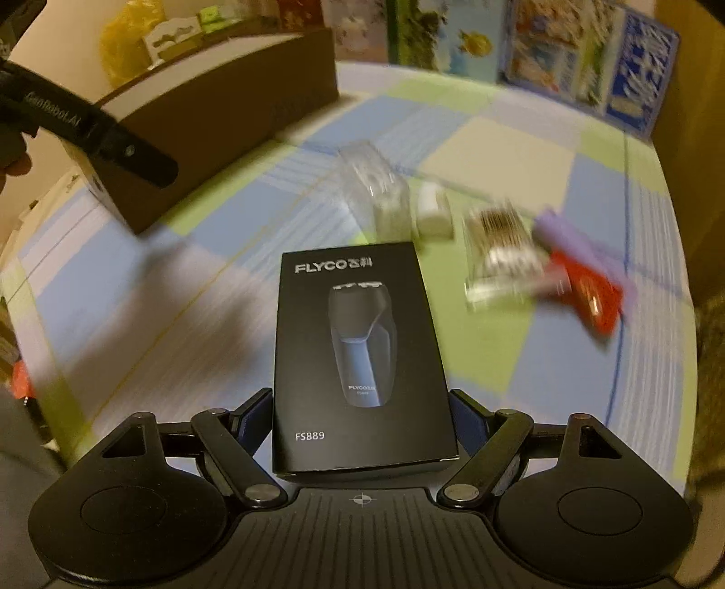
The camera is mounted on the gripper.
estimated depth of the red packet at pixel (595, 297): 190 mm
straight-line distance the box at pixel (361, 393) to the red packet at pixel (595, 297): 176 mm
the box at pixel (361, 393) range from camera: 123 mm
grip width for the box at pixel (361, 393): 65 mm
